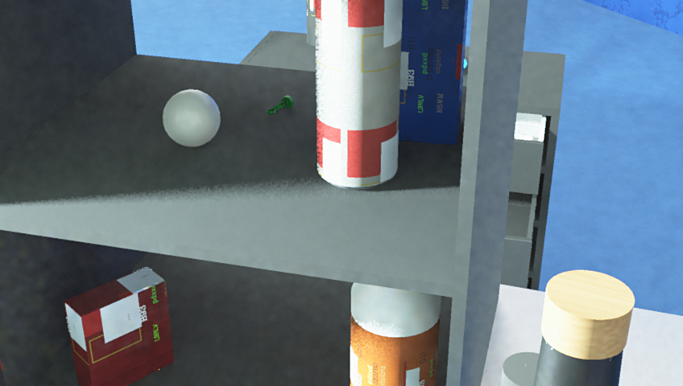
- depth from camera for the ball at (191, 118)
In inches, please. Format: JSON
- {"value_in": 25.0}
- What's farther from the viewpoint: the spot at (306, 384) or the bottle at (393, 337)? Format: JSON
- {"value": "spot at (306, 384)"}
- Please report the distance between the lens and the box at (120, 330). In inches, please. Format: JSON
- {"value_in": 27.6}
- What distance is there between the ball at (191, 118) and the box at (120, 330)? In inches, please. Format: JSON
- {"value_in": 7.1}
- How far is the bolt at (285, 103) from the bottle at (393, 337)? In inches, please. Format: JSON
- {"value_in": 7.9}
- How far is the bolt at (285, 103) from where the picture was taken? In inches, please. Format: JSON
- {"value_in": 28.1}
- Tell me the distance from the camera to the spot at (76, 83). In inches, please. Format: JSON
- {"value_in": 28.8}
